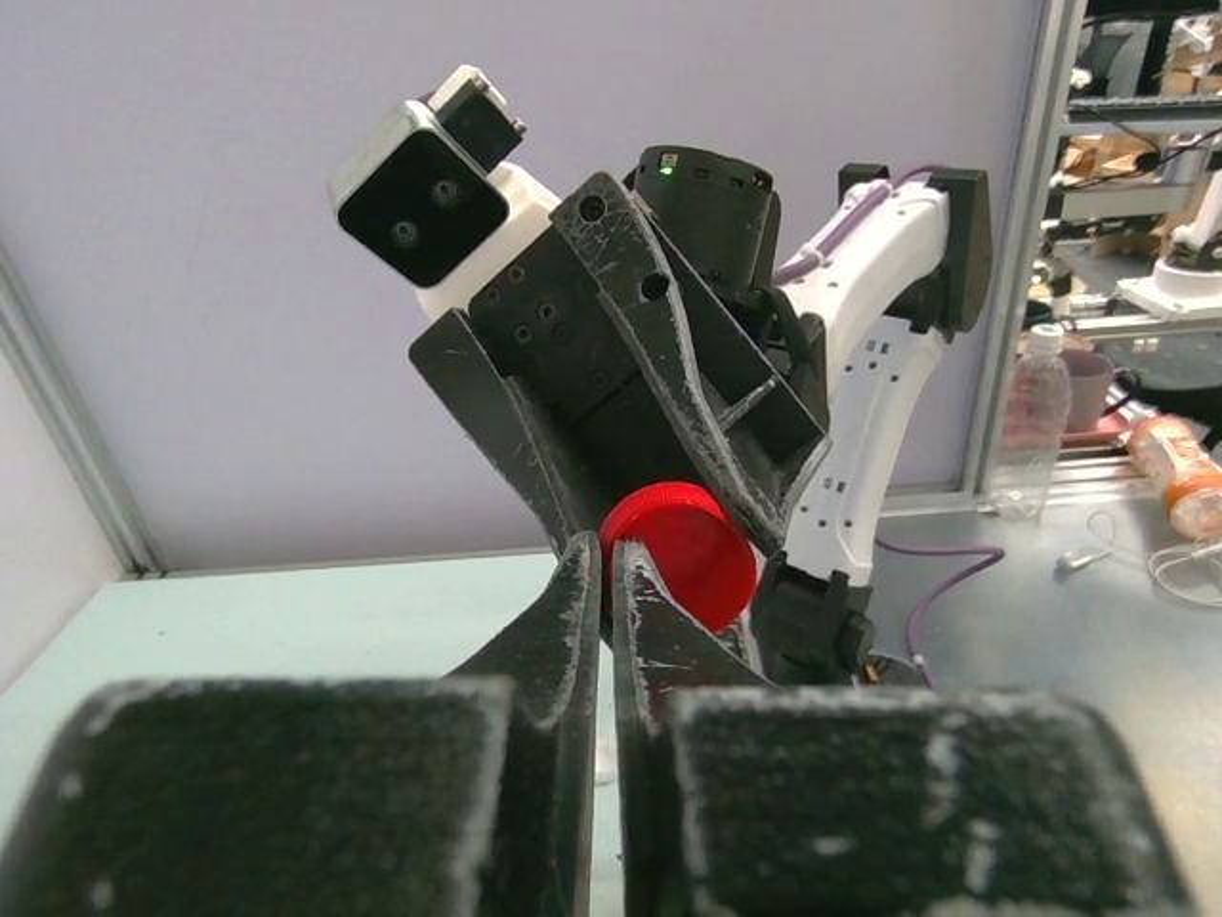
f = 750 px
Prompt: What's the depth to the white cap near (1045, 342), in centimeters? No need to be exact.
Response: 76

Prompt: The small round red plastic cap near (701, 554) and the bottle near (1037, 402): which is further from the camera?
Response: bottle

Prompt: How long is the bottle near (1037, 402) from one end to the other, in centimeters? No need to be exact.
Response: 22

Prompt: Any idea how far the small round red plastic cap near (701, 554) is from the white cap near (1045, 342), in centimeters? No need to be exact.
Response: 75

